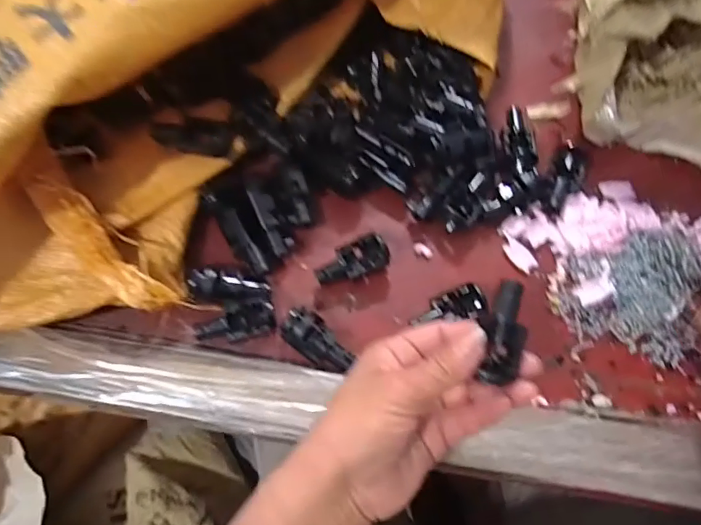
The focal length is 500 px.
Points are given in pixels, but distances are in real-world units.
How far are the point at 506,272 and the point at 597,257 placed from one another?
0.214ft

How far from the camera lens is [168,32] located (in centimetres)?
27.8

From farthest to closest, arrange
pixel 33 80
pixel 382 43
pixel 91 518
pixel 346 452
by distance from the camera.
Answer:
pixel 91 518 > pixel 382 43 > pixel 33 80 > pixel 346 452

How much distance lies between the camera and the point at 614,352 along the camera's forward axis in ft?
1.140

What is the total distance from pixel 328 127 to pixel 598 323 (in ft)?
0.798

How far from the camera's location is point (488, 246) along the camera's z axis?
37.8 centimetres

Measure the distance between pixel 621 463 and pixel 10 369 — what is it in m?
0.384

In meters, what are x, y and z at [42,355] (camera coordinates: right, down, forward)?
(-0.198, 0.060, 0.322)

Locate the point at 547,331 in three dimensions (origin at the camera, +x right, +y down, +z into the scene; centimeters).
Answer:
(14.0, 4.9, 35.6)

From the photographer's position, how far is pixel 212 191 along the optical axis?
350mm

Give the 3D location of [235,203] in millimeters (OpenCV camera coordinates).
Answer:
(-81, -41, 351)

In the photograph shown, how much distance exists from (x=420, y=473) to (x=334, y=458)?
54 millimetres

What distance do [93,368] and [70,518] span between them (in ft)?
1.875

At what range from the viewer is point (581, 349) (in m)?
0.348

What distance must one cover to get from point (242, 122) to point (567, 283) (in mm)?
266

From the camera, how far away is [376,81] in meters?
0.394

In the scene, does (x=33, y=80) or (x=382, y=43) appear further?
(x=382, y=43)

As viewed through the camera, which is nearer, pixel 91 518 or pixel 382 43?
pixel 382 43

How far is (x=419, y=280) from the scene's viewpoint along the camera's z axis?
1.205 feet

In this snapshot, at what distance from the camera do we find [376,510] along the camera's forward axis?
23.7cm

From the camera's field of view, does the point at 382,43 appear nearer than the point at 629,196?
No

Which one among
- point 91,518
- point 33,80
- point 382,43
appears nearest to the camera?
point 33,80

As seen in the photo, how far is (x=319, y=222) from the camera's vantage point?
1.247 ft
